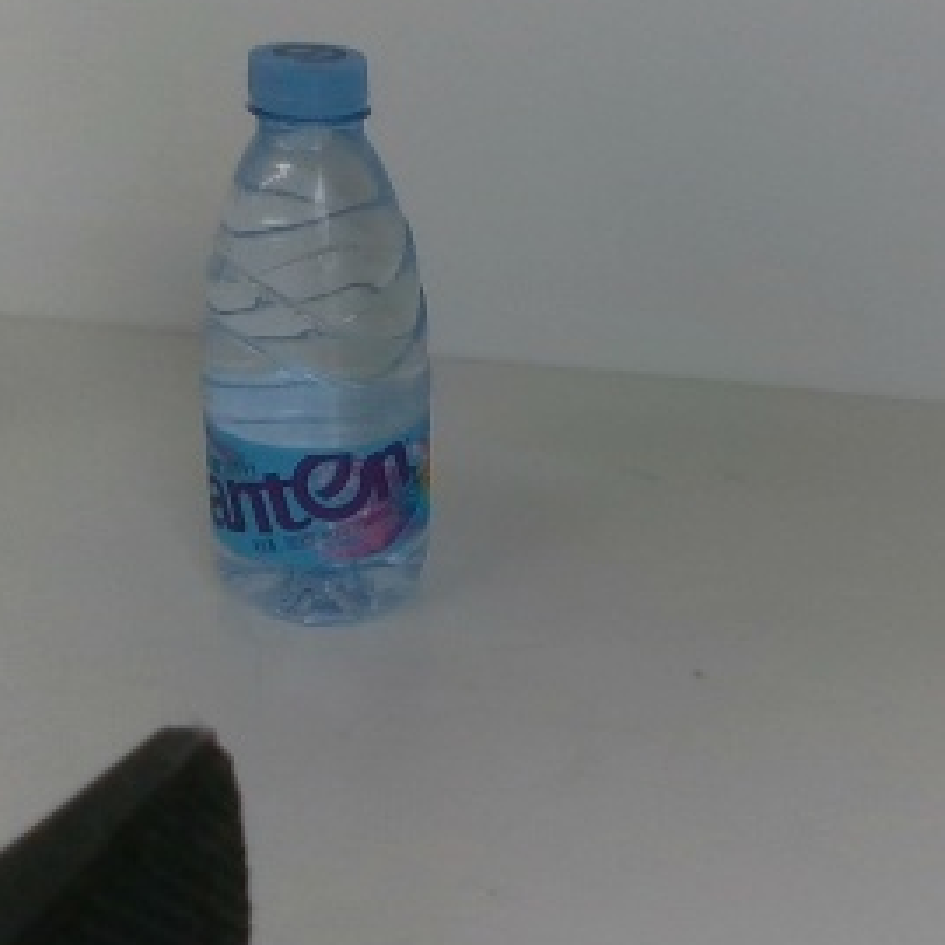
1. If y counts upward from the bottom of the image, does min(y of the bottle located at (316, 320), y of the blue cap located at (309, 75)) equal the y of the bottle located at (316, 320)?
Yes.
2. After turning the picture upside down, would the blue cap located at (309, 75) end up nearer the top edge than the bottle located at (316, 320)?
No.
